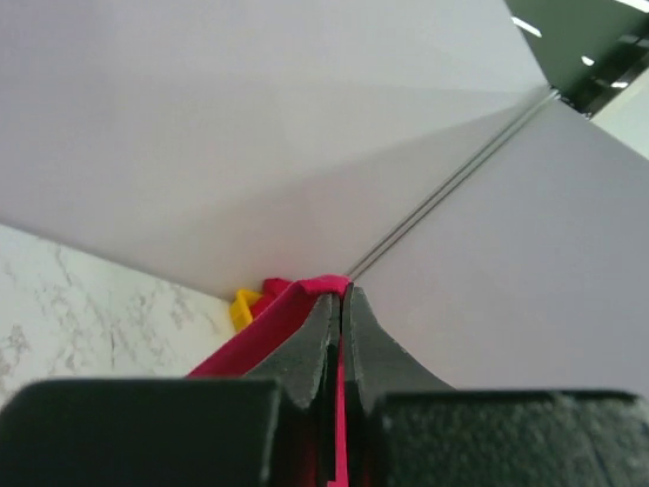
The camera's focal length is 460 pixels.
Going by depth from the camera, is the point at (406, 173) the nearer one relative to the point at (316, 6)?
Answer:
no
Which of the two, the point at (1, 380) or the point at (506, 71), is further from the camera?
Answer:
the point at (506, 71)
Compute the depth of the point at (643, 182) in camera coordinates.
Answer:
about 91.9 cm
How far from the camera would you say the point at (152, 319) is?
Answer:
about 95.7 cm
